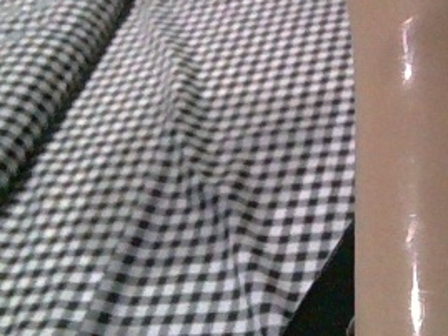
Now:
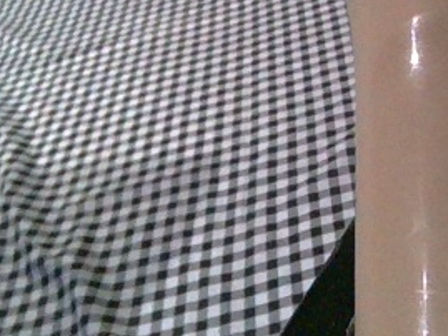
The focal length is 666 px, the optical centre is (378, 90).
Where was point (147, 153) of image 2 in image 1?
[303, 101]
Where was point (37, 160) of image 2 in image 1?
[202, 93]
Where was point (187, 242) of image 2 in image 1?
[335, 191]
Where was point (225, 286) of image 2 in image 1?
hidden
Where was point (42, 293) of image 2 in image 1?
[199, 216]
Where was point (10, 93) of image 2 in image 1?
[183, 27]
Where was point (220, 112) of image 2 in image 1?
hidden
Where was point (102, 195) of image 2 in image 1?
[259, 134]
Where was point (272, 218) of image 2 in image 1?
hidden
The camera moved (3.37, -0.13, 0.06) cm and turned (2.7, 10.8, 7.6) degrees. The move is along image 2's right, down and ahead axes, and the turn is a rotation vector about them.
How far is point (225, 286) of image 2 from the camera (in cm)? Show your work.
In image 1: hidden, so can't triangulate
Estimated depth ≈ 56.5 cm
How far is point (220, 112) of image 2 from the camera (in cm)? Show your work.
In image 1: hidden, so can't triangulate
Estimated depth ≈ 74.7 cm
